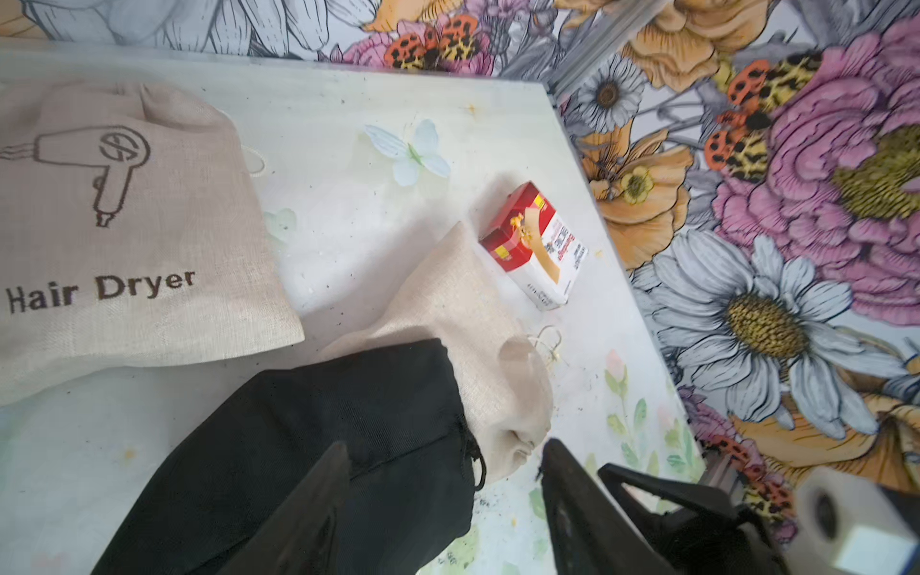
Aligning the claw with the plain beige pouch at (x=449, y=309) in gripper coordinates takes 0.1 cm to the left and 7.1 cm down.
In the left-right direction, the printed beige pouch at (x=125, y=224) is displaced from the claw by 19.9 cm to the left.
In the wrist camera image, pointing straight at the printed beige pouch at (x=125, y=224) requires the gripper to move up.
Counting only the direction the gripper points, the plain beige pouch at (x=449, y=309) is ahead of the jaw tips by 19.3 cm.
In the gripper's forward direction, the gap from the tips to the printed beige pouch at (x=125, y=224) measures 12.8 cm.
